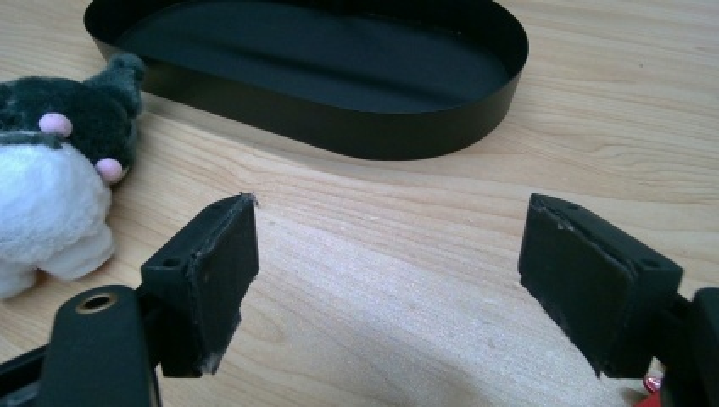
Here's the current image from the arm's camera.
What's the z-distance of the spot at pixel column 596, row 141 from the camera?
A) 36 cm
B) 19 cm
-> B)
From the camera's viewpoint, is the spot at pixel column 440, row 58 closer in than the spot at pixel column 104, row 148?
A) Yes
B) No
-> B)
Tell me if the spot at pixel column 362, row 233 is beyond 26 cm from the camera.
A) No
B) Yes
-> A)
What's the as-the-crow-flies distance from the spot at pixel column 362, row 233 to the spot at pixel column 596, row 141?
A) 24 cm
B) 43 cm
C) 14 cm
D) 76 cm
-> C)
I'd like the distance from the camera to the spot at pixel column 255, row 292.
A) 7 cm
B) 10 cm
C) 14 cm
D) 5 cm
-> C)
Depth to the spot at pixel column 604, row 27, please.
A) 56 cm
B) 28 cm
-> B)
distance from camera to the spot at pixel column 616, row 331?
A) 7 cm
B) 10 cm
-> A)
